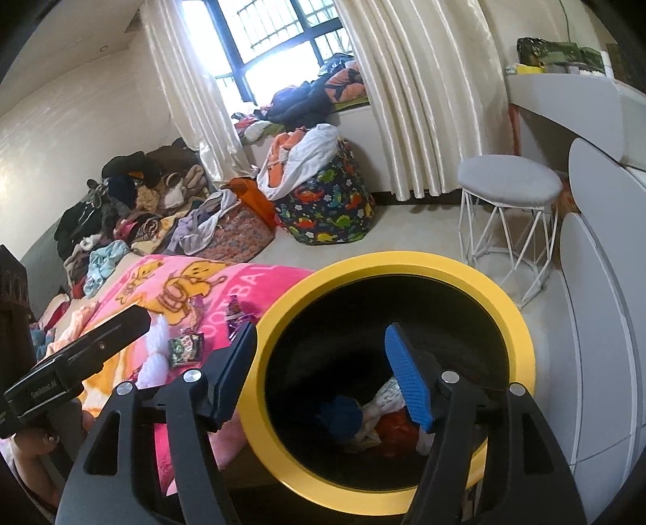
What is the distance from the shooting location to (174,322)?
381mm

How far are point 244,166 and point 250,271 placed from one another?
153.9 cm

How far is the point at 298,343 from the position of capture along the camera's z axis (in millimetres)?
273

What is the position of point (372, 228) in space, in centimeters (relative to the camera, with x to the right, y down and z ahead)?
(28.2, -20.3, 135.6)

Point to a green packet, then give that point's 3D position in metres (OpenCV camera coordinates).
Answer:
(185, 348), at (-0.195, 0.120, 0.301)

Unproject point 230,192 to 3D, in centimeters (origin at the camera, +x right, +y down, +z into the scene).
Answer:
(-59.7, -47.0, 149.5)

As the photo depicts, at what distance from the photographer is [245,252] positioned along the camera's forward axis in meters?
1.491

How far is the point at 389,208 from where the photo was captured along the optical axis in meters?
1.463

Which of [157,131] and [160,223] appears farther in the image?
[157,131]

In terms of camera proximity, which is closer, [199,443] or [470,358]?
[199,443]

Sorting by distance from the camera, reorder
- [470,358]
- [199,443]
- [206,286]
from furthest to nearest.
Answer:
[206,286] → [470,358] → [199,443]

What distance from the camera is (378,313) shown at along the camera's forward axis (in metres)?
0.308

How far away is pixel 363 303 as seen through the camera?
0.303 m

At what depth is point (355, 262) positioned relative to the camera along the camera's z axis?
0.970 ft

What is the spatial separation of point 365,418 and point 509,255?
94.7cm

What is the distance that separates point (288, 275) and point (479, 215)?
1.171m

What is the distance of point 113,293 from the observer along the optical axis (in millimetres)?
682

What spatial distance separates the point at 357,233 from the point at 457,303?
42.07 inches

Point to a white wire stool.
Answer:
(509, 190)
